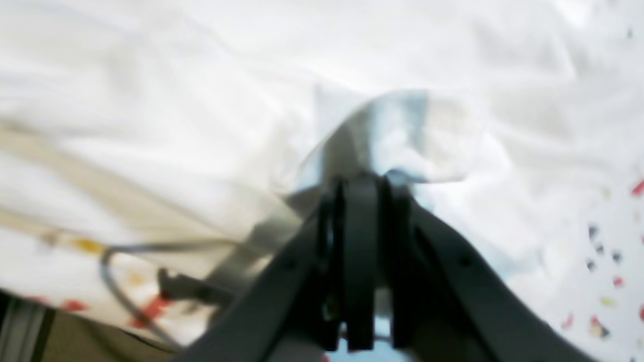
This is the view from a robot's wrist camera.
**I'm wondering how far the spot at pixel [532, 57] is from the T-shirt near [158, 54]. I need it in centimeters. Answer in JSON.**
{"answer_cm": 15.7}

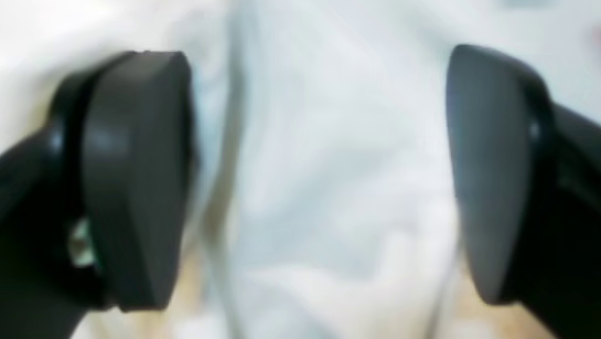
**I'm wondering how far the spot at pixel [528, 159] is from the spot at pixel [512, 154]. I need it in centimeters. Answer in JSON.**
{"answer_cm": 0.4}

